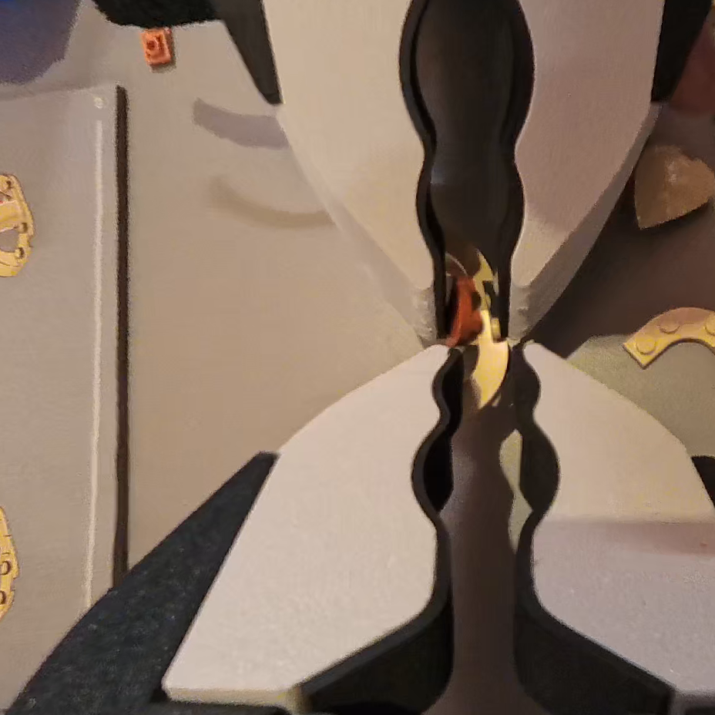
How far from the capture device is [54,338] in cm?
20.6

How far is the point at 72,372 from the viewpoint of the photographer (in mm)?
202

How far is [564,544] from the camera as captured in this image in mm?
74

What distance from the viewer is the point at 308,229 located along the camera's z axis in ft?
0.624

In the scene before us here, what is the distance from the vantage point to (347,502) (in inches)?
3.39

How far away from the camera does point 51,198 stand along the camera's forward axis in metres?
0.217

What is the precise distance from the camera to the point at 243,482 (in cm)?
9.3

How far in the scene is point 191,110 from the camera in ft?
0.691
